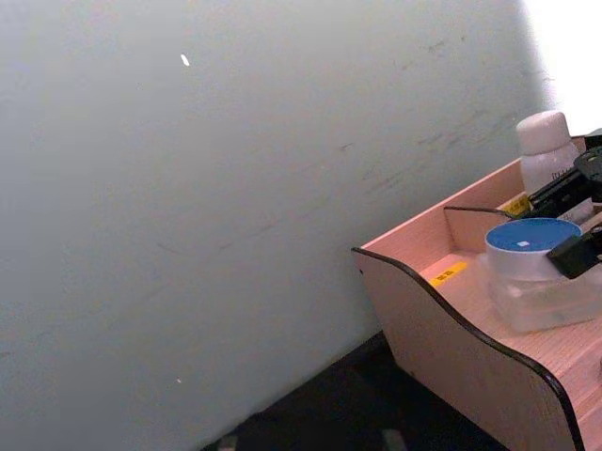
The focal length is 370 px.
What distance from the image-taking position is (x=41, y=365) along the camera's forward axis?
0.35m

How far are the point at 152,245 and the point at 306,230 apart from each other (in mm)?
157

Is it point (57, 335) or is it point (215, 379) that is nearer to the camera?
point (57, 335)

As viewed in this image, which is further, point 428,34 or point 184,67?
point 428,34

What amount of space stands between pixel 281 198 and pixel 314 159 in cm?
5.4

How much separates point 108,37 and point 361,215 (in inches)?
11.70

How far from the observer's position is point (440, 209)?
38.7 cm

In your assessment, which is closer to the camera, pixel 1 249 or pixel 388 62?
pixel 1 249

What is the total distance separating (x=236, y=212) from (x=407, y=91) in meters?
0.23

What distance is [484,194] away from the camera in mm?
395

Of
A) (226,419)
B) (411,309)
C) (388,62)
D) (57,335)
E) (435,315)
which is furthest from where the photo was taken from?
(226,419)

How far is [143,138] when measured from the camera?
0.33 metres

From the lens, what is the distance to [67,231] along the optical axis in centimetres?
32.8

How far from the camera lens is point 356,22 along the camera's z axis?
36.8 cm

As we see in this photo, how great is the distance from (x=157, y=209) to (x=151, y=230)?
2.1cm

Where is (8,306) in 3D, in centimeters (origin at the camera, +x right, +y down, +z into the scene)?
(-26.2, 7.8, 32.7)

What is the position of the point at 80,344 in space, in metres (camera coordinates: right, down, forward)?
(-0.216, 0.121, 0.356)

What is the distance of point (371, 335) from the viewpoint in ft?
1.53

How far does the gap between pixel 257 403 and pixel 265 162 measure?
285 mm

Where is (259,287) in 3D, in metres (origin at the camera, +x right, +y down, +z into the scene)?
(-0.047, 0.073, 0.405)

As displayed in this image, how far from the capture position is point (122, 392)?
38.2 cm

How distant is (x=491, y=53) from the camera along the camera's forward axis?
1.411ft

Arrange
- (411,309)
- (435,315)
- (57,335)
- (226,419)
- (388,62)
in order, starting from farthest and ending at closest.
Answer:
(226,419) > (388,62) > (57,335) > (411,309) > (435,315)
